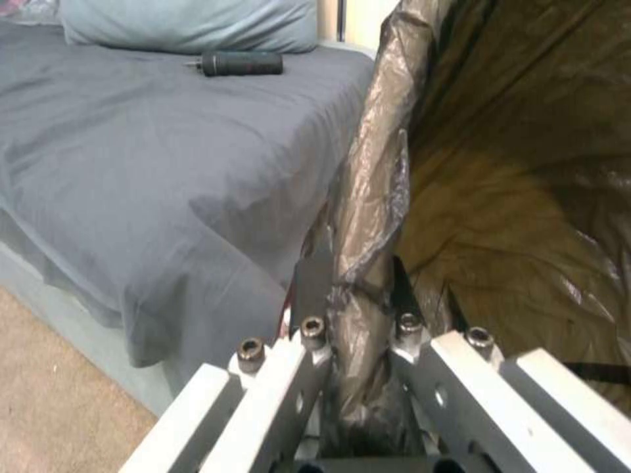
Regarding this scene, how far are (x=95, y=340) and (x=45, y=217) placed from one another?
0.649 feet

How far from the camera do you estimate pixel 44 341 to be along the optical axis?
22.64 inches

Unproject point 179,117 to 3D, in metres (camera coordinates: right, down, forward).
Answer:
(-0.210, -0.140, 0.494)

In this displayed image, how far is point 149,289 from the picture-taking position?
0.999ft

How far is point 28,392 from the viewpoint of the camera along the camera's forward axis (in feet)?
1.690

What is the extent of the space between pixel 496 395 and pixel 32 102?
685mm

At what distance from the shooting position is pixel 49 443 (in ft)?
1.542

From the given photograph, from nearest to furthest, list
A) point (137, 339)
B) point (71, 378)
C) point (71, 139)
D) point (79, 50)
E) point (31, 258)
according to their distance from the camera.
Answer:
point (137, 339), point (31, 258), point (71, 139), point (71, 378), point (79, 50)

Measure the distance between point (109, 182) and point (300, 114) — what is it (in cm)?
28.7

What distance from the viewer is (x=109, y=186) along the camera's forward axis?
358mm

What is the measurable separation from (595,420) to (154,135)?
1.619ft

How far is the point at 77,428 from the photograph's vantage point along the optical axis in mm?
486

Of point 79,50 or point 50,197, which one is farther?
point 79,50

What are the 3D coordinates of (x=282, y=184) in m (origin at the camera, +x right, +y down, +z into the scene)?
(-0.047, -0.059, 0.462)

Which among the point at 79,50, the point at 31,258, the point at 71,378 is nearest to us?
the point at 31,258

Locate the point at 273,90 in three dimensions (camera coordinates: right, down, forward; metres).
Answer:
(-0.080, -0.206, 0.598)

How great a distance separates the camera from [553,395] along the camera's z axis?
0.074 metres

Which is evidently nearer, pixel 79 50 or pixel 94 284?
pixel 94 284

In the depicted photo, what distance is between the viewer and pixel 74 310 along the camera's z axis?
1.514 ft

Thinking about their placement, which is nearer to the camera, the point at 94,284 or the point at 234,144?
the point at 94,284

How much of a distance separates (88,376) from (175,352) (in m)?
0.312

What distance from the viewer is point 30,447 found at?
18.36 inches

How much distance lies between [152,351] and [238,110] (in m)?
0.320
